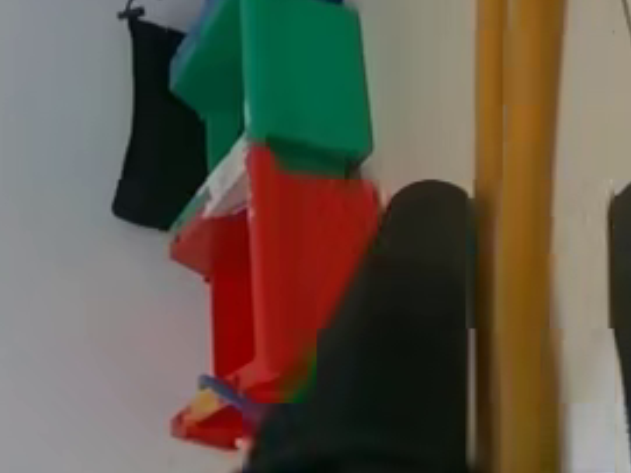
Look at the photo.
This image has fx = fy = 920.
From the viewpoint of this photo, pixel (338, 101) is 548 millimetres away.
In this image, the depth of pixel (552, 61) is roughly 74 millimetres.
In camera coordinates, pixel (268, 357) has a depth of 459 millimetres.
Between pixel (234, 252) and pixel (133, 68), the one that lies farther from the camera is pixel (133, 68).
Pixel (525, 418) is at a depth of 68 millimetres.
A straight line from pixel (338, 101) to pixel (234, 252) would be 125 millimetres long.
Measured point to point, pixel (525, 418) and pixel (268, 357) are 395 millimetres apart.
